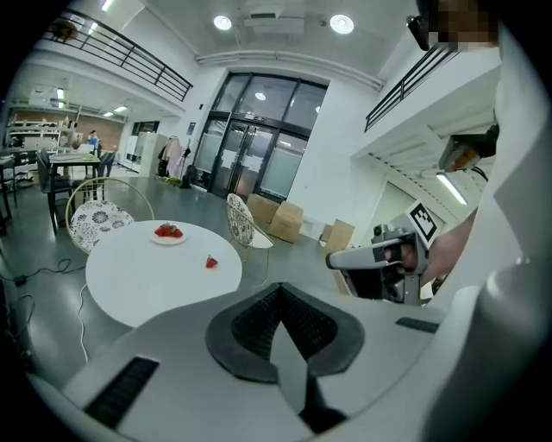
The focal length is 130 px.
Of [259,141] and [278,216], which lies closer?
[278,216]

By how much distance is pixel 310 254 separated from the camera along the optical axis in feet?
8.095

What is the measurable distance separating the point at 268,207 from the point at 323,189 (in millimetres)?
1502

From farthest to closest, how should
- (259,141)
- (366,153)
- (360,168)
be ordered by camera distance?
(259,141) → (360,168) → (366,153)

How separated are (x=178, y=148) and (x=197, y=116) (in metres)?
1.240

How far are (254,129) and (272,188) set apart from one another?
76.09 inches

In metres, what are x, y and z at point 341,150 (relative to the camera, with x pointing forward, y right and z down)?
(2.974, 1.655, -1.805)

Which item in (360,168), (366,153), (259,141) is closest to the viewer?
(366,153)

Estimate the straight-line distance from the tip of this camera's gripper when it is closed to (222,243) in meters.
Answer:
0.485

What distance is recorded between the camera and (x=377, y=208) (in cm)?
312.3

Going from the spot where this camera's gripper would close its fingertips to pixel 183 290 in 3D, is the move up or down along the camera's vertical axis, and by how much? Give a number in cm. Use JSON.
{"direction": "down", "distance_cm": 11.9}

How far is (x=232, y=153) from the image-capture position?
12.008ft

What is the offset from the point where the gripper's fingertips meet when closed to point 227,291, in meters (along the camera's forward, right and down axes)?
(0.201, -0.142, 0.138)

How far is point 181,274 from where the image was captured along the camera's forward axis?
0.294 meters

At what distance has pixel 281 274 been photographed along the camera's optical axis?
1.574 meters

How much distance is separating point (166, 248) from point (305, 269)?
72.51 inches

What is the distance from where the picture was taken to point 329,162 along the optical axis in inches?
121.55

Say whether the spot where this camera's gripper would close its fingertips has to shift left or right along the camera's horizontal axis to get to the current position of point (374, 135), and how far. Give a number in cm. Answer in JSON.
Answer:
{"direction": "right", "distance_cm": 181.4}

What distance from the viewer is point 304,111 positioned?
3105 millimetres

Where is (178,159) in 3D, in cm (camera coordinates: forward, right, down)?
(322.9, -301.5, -185.8)

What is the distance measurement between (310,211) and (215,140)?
12.190 ft

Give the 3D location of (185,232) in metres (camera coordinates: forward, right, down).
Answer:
(0.468, -0.373, 0.052)

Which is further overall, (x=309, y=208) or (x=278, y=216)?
(x=309, y=208)

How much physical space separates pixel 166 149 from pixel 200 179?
1.539 m

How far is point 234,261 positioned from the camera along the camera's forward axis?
445mm

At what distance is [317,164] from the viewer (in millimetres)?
3149
